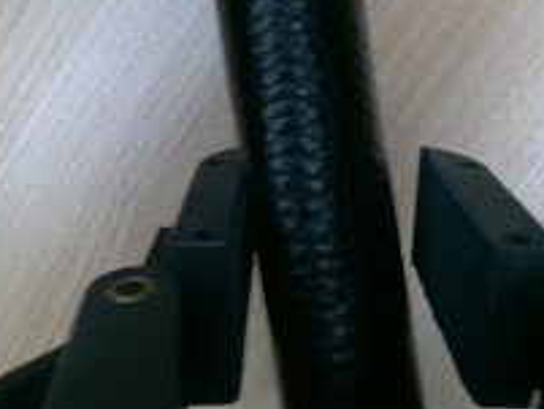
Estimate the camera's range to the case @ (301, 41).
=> 8.9 cm.
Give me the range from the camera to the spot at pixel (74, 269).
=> 18.3 cm.
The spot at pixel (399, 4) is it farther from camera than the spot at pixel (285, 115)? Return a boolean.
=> True
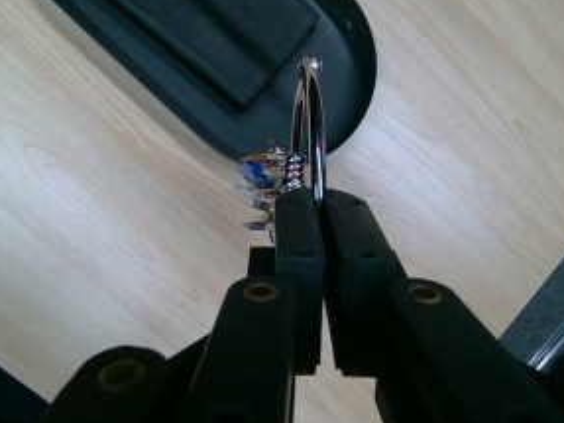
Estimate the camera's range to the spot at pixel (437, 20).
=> 35.9 cm.
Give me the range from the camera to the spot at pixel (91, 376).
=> 5.6 cm.
